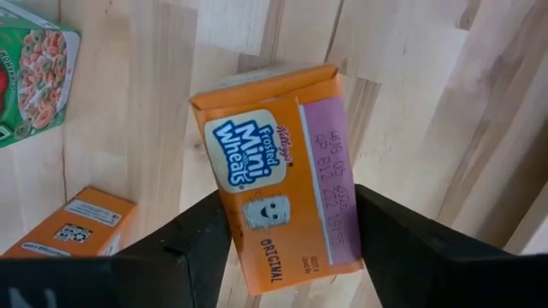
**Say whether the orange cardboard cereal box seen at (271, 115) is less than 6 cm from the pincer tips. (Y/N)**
Y.

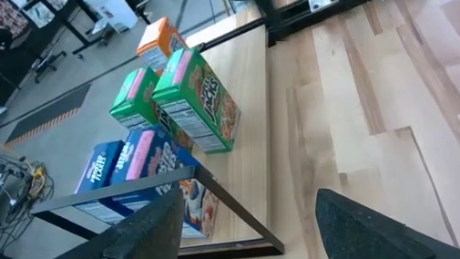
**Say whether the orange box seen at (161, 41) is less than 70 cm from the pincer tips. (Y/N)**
Y.

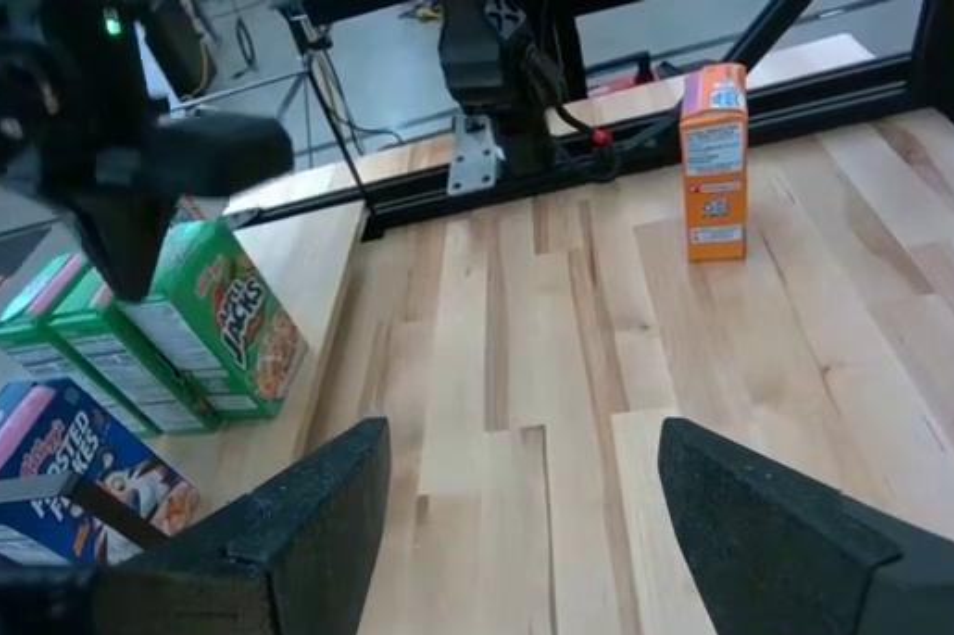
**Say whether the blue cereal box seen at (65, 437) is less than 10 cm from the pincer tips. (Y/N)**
N.

